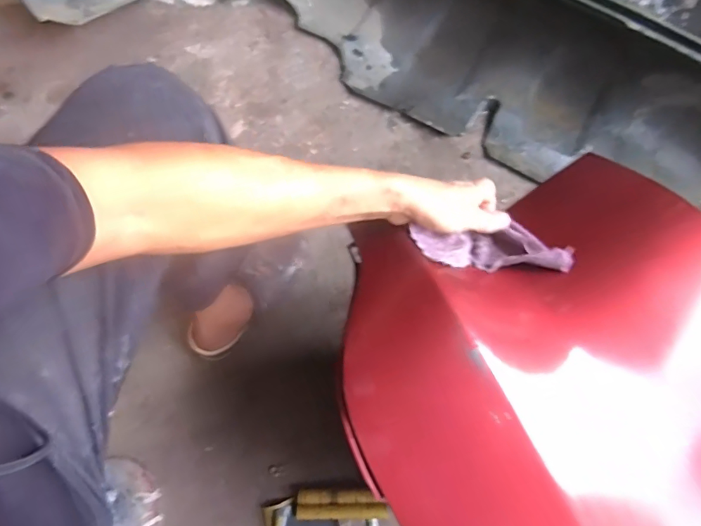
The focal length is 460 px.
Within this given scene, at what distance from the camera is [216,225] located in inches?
13.83

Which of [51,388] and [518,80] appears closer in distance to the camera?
[51,388]

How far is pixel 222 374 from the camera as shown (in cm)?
76.5

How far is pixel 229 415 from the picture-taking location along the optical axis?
0.755 metres

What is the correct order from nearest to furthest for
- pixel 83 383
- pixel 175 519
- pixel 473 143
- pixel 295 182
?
1. pixel 295 182
2. pixel 83 383
3. pixel 175 519
4. pixel 473 143

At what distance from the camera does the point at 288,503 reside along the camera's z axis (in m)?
0.705

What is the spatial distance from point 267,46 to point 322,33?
126 mm

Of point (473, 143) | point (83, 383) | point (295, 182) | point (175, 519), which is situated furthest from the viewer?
point (473, 143)

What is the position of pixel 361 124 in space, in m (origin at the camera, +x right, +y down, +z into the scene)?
(0.023, -0.291, 0.961)

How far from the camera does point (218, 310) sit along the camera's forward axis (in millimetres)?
718

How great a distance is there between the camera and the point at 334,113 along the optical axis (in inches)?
37.87

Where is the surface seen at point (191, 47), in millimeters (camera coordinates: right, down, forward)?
(-343, -466, 987)

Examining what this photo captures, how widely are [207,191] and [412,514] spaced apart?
0.316 metres

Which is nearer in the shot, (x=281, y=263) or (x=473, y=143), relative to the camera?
(x=281, y=263)

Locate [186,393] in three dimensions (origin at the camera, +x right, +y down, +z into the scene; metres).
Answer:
(-0.272, 0.216, 0.758)

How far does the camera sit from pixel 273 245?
2.631 ft

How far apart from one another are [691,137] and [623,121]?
0.137 metres

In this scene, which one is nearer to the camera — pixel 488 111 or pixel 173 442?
pixel 173 442

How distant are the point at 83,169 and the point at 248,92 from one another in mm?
748

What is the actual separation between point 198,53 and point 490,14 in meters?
0.639

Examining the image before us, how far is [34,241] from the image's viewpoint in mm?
239

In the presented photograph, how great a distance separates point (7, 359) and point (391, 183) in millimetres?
354

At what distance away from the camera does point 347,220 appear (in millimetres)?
431
